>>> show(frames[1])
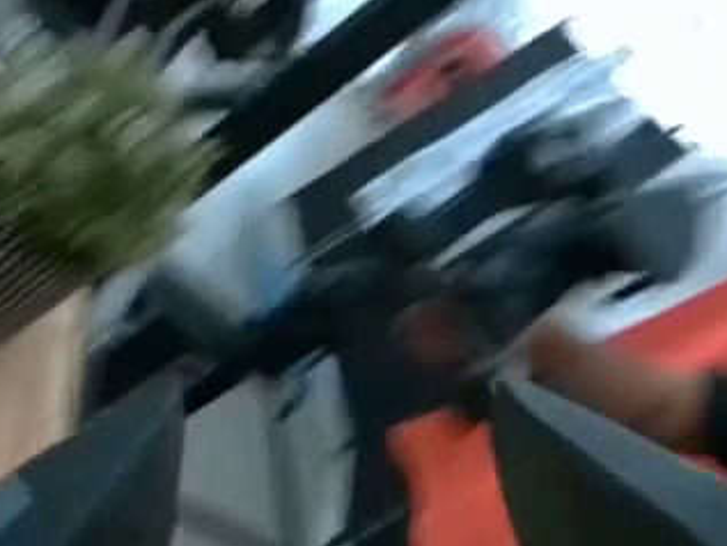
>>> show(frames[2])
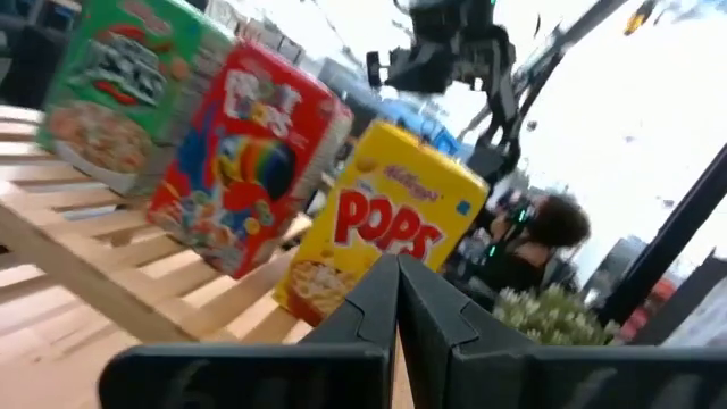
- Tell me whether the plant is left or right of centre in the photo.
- right
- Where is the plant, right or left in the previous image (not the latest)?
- left
